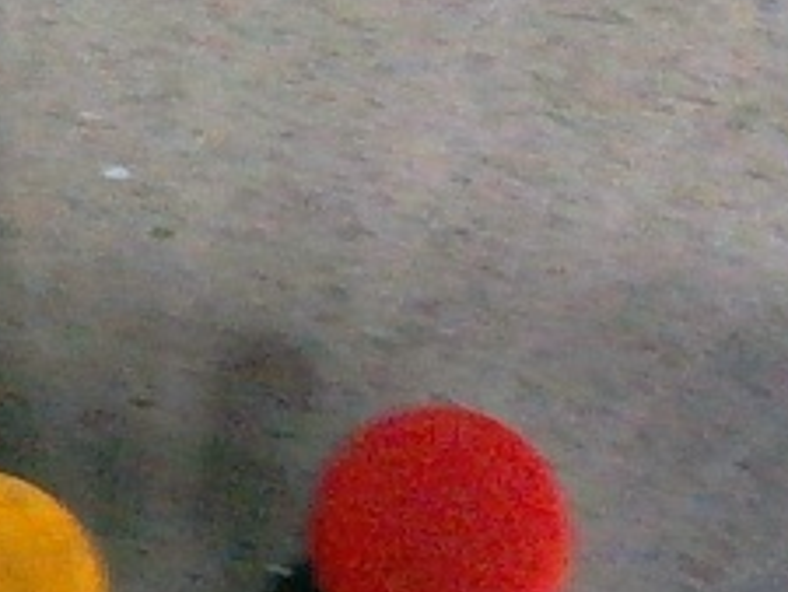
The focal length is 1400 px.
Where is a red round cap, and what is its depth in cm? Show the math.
Pixel: (443, 523)
Opposite edges: (309, 534), (572, 534)
Apparent size = 572 - 309 = 263 px
Physical size: about 3.6 cm
Distance from the camera = focal length * physical size / apparent size = 1400 * 3.6 / 263 = 19.2 cm
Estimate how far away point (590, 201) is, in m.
0.309
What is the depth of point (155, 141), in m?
0.294
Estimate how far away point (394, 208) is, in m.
0.298
